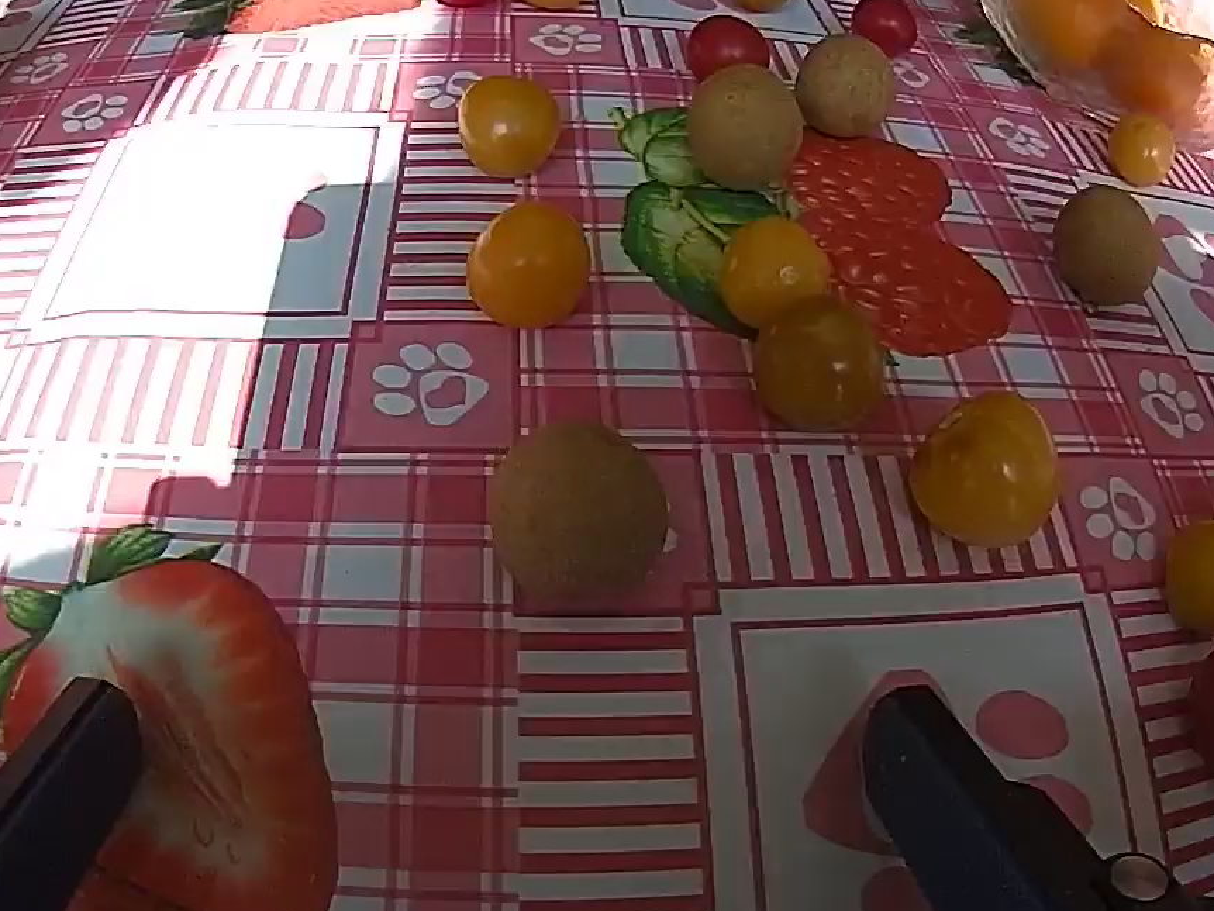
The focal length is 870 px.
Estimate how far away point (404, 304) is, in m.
0.158
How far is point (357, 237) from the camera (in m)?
0.169
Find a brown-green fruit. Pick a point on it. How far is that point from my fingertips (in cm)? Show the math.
Where the fingertips would meet: at (496, 667), depth ≈ 13.1 cm
Brown-green fruit: at (578, 514), depth ≈ 11.5 cm
Forward = object depth - fingertip depth = 11.5 - 13.1 = -1.6 cm
Right of the fingertips ≈ 1.1 cm
Down from the fingertips ≈ -2.5 cm
Straight-line distance = √(forward² + right² + down²) = √((-1.6)² + 1.1² + (-2.5)²) = 3.2 cm
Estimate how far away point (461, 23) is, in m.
0.223
